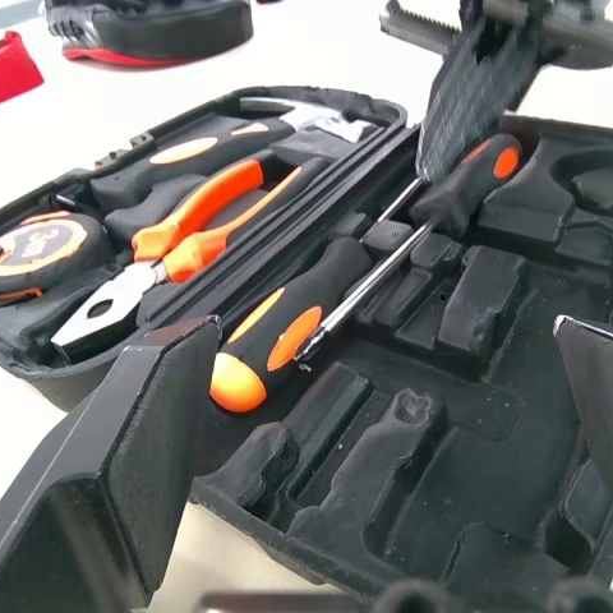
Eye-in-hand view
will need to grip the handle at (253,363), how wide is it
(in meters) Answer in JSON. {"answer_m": 0.020}
